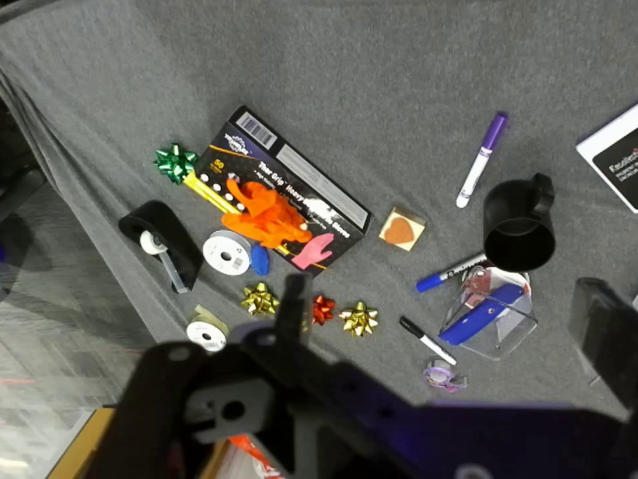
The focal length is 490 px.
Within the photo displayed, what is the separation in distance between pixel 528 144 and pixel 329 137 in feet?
0.872

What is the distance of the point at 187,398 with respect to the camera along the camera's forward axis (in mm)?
97

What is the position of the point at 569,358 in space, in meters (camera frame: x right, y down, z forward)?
(0.430, 0.206, 0.807)

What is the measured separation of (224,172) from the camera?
2.282 ft

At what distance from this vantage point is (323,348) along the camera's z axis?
97.1cm

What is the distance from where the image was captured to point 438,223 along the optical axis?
0.718 metres

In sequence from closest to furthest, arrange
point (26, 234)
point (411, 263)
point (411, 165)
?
point (411, 165) < point (411, 263) < point (26, 234)

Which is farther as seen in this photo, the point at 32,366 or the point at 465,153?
the point at 32,366

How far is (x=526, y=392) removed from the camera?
0.892 meters

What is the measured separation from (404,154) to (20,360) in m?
3.083

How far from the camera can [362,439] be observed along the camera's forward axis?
7.9 centimetres

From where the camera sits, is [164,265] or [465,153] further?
[164,265]

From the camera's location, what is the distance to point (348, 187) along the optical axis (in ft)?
2.384

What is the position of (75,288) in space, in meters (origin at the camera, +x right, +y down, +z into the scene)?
(-1.154, 0.233, 2.421)

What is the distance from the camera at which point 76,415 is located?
3.245m

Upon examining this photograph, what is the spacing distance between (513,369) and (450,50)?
58.1cm

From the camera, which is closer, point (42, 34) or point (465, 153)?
point (465, 153)

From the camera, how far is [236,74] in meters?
0.672

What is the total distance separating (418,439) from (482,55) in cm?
57.6

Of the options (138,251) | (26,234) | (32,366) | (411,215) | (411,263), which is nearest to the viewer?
(411,215)

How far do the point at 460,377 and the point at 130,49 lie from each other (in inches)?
30.61

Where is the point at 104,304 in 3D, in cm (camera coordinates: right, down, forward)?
(-103.0, 31.3, 243.6)

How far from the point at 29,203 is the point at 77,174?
149.8 centimetres
